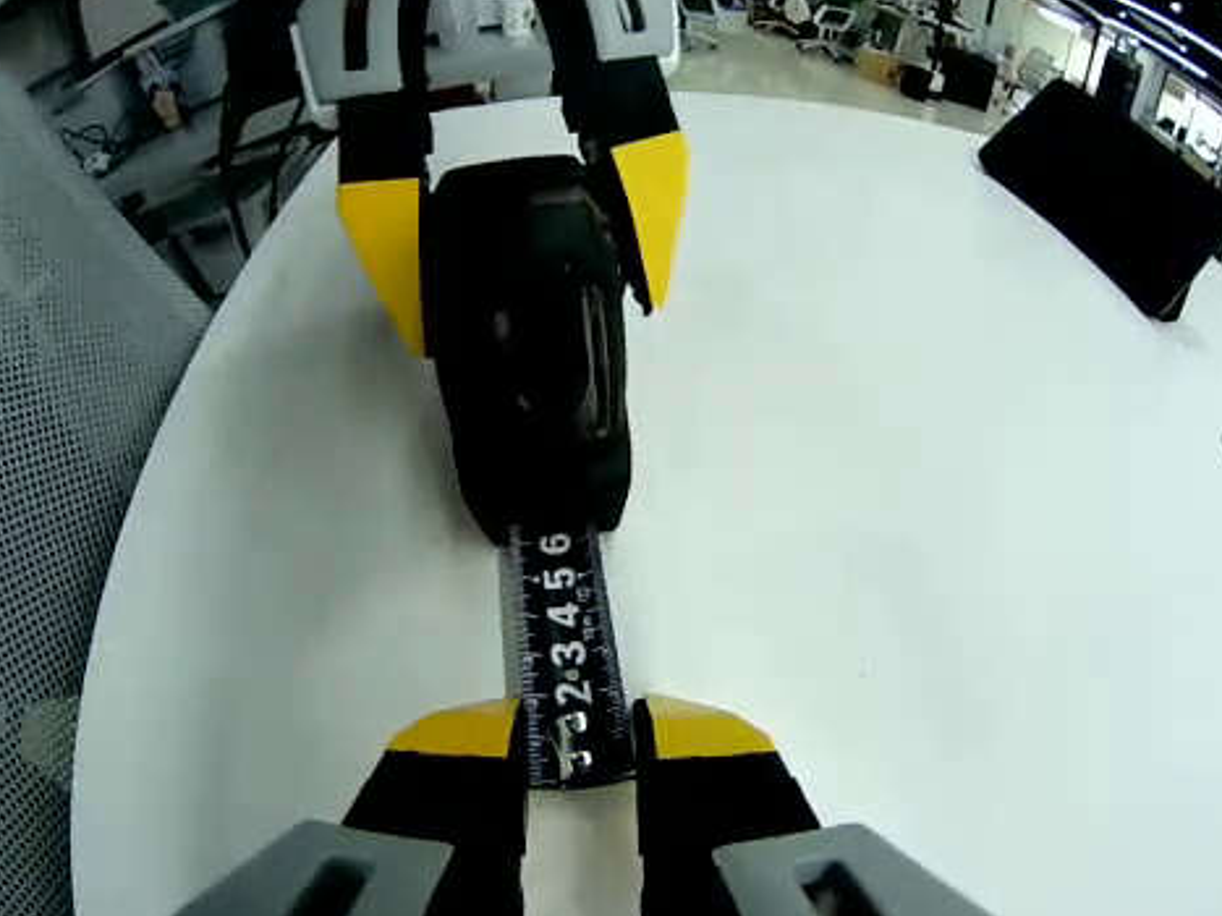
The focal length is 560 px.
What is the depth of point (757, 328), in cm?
21.1
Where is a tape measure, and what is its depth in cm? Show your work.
Location: (558, 590)
Opposite edges: (519, 662), (616, 650)
Size in the image = √((616 − 519)² + (662 − 650)²) = 98 px
Actual size ≈ 2.2 cm
Depth = focal length × actual size / size in the image = 560 × 2.2 / 98 = 12.6 cm
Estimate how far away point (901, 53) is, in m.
3.042
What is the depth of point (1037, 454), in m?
0.164
